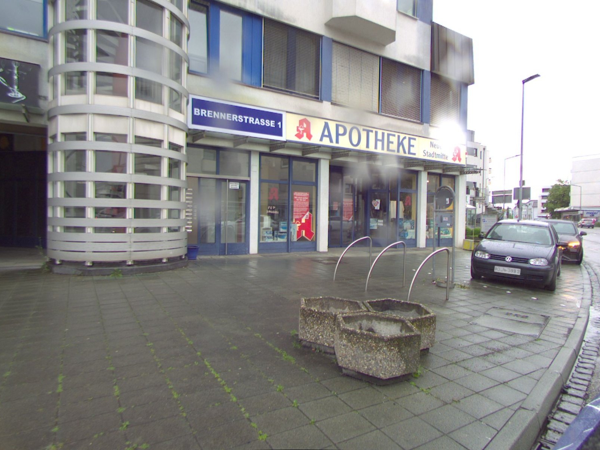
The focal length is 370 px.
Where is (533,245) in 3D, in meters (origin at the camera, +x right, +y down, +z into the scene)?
(5.07, 0.42, 8.09)

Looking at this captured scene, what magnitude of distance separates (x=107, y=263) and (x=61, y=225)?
119 centimetres

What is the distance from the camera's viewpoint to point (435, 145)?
1500 cm

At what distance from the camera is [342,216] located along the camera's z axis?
14.7 metres

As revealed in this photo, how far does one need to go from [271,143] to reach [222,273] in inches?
189

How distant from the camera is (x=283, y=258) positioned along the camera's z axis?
10.5 metres

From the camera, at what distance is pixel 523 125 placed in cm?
1871

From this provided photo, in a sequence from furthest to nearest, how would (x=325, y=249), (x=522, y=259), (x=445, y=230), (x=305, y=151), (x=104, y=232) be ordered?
(x=445, y=230) → (x=325, y=249) → (x=305, y=151) → (x=104, y=232) → (x=522, y=259)

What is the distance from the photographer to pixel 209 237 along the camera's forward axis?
12.2 m

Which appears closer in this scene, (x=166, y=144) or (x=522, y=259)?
(x=522, y=259)

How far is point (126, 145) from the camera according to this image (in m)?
7.37

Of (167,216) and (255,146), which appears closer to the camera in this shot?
(167,216)

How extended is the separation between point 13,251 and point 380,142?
12.3 metres

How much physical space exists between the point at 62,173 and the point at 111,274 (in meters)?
2.16

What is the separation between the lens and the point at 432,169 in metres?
15.3

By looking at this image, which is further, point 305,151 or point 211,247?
point 305,151

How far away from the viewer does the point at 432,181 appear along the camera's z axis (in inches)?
688

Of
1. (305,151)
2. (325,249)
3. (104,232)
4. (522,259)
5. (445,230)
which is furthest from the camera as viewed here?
(445,230)

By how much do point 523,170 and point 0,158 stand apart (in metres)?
22.5

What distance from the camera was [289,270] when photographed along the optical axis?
8.64m

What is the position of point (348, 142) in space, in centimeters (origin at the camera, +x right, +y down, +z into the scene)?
(165, -272, 1267)

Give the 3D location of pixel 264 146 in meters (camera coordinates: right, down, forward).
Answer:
(-1.06, -2.29, 11.22)

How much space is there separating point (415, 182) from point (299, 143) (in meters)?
5.95
